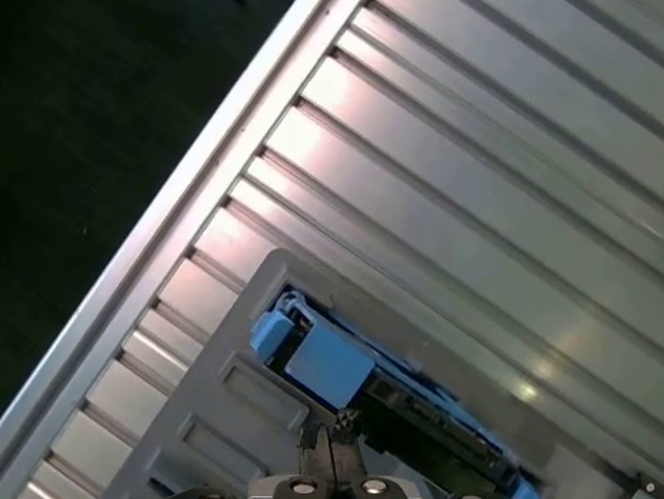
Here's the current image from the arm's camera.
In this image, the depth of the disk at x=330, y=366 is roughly 20cm.
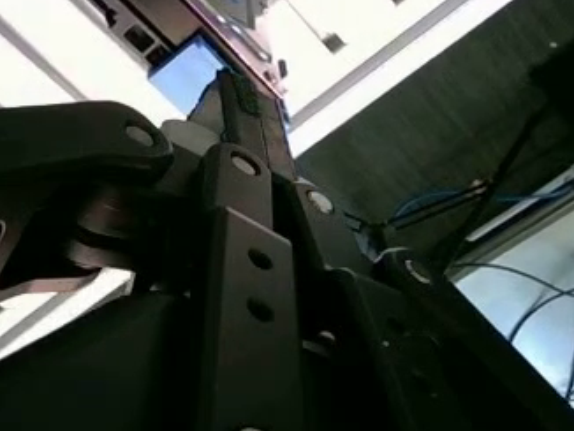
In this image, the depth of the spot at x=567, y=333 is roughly 156cm.
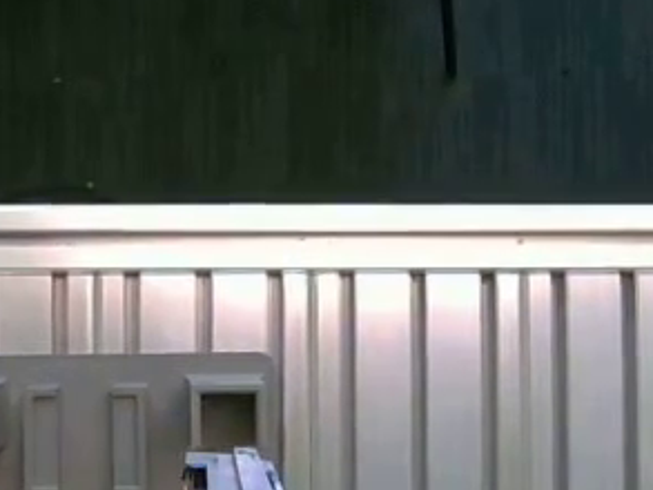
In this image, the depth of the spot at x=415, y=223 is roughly 50cm.
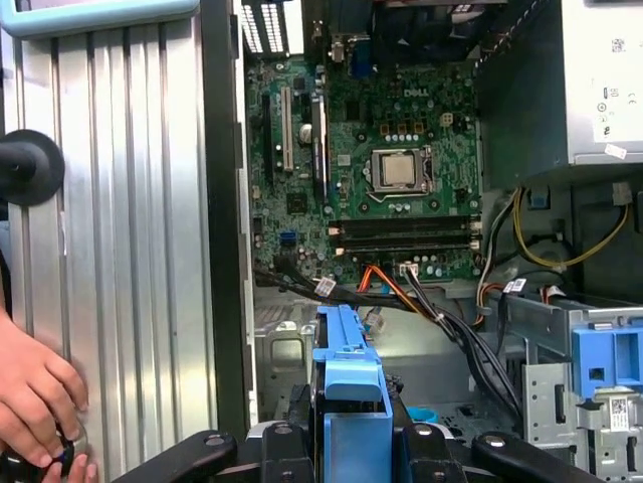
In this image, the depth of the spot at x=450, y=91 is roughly 43cm.
